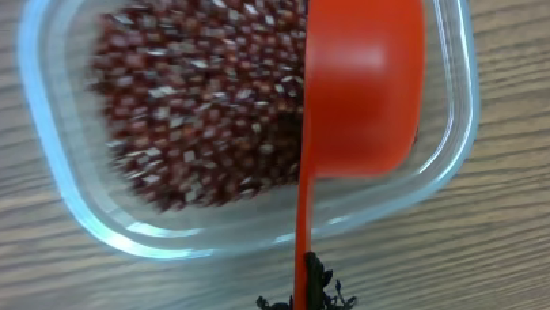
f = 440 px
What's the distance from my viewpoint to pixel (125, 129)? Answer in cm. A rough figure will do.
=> Looks like 18 cm.
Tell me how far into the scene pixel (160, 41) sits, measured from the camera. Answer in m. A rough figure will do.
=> The depth is 0.18 m.
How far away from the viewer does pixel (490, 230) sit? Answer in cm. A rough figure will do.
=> It's about 25 cm away.
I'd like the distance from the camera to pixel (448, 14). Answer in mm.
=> Roughly 163 mm.
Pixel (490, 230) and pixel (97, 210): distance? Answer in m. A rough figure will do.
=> approx 0.21 m
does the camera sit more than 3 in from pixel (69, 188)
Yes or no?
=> yes
